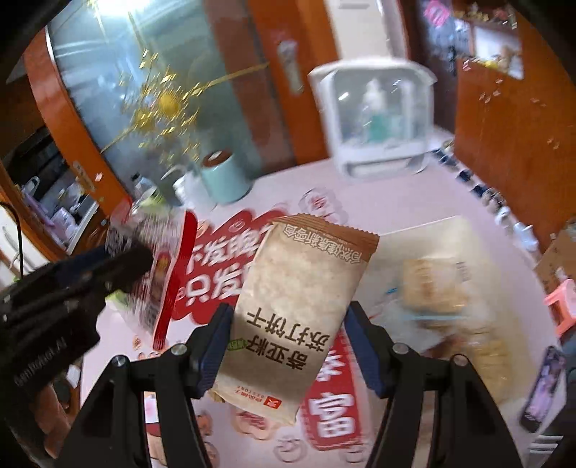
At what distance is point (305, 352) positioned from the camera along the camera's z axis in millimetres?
109

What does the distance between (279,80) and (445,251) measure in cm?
57.2

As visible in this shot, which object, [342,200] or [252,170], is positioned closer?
[342,200]

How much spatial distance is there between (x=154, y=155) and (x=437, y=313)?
2.676 ft

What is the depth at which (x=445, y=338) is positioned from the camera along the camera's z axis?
0.705 ft

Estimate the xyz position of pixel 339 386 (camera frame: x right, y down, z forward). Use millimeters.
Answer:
(73, 200, 265)

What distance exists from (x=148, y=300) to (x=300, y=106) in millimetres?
607

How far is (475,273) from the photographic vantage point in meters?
0.267

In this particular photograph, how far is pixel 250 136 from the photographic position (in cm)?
61.0

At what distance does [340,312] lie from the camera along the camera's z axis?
0.112m

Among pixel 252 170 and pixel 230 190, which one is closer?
pixel 230 190

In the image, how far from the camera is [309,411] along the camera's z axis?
25.1 centimetres

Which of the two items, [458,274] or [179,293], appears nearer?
[458,274]

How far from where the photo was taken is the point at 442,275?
25.7 centimetres

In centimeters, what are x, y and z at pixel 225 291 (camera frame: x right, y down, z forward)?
(-12.6, 8.8, 42.1)

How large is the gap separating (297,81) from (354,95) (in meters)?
0.187

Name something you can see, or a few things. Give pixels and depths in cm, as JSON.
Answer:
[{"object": "tan cracker packet", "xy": [299, 306], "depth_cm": 11.2}, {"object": "table", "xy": [395, 212], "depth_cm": 44.1}, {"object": "white bin", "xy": [446, 234], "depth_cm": 31.1}]

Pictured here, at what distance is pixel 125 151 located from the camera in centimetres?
53.0
